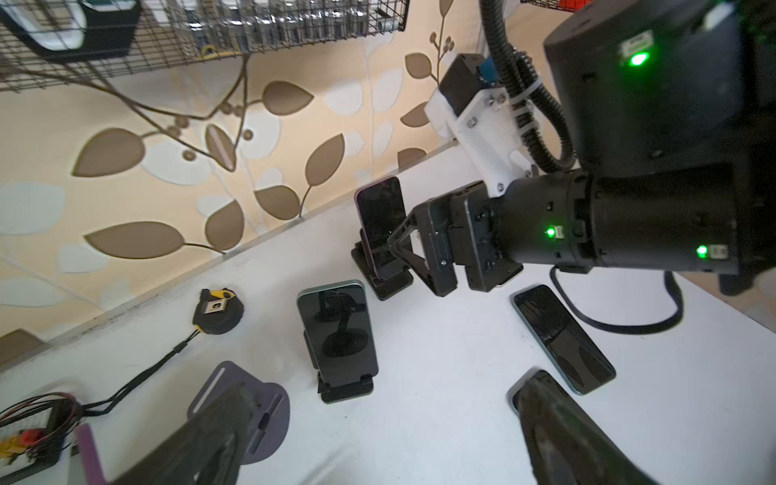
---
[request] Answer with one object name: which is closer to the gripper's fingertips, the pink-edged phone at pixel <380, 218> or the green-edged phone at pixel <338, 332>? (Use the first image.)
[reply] the green-edged phone
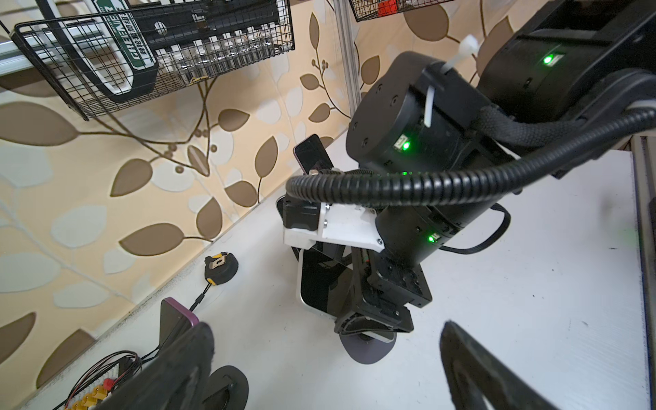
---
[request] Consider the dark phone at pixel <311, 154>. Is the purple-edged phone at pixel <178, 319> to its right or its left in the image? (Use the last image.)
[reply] left
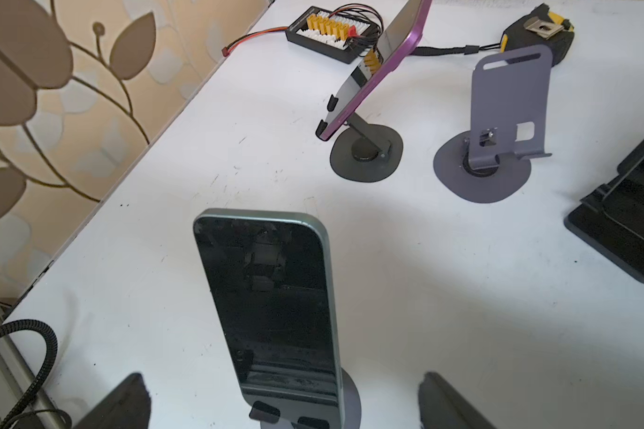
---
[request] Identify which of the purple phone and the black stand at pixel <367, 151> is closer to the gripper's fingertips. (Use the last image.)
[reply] the purple phone
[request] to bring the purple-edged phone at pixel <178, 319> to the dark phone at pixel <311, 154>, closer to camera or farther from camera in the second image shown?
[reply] farther
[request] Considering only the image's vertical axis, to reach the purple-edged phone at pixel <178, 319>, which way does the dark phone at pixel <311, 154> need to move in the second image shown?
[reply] down
